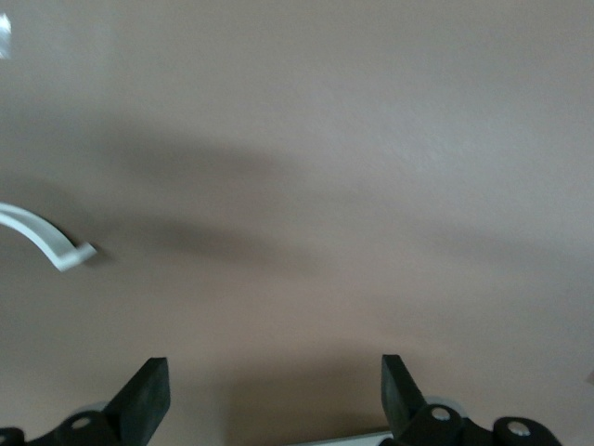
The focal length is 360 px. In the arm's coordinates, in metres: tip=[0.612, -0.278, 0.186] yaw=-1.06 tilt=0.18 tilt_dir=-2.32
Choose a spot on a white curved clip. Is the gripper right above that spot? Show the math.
White curved clip: pixel (40, 231)
Going straight down, the gripper lands at: (277, 240)
Gap right in the picture: about -0.210 m
Gap up in the picture: about 0.022 m
Picture right, in the arm's axes = (cos(yaw), sin(yaw)) = (cos(-1.06), sin(-1.06)) = (0.489, -0.872)
Picture up, in the arm's axes = (-sin(yaw), cos(yaw)) = (0.872, 0.489)
Move = gap right * picture right + gap up * picture up = -0.210 * (0.489, -0.872) + 0.022 * (0.872, 0.489) = (-0.084, 0.194) m
Goal = tip + move = (0.612, -0.278) + (-0.084, 0.194) = (0.528, -0.084) m
Length of the move = sqrt((-0.084)^2 + 0.194^2) = 0.211 m
Lined up (within 0.02 m)? 0.211 >= 0.02, so no
